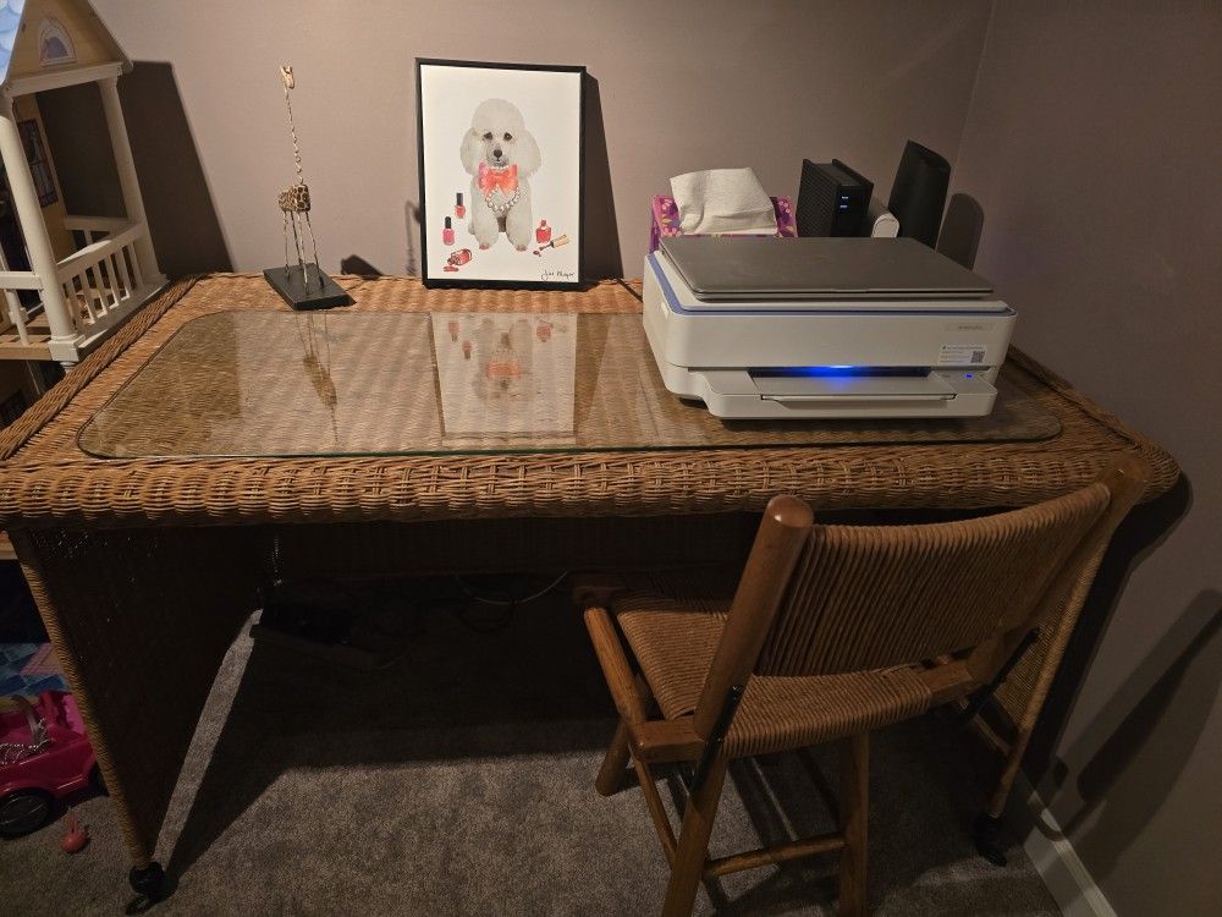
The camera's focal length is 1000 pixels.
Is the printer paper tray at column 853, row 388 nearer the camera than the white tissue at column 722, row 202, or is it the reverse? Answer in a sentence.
Comparing the printer paper tray at column 853, row 388 with the white tissue at column 722, row 202, the nearer to the camera is the printer paper tray.
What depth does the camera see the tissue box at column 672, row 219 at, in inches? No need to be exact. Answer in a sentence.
The depth of the tissue box at column 672, row 219 is 60 in.
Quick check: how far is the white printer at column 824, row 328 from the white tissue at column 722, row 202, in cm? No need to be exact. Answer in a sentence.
Between the white printer at column 824, row 328 and the white tissue at column 722, row 202, the distance is 46 cm.
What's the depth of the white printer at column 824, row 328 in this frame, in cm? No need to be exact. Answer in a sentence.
The white printer at column 824, row 328 lies at roughly 113 cm from the camera.
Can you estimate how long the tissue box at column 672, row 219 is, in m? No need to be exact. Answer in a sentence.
The span of the tissue box at column 672, row 219 along its longest direction is 0.22 m.
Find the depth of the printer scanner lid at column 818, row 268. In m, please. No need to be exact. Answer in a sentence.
The camera sees the printer scanner lid at column 818, row 268 at a depth of 1.18 m.
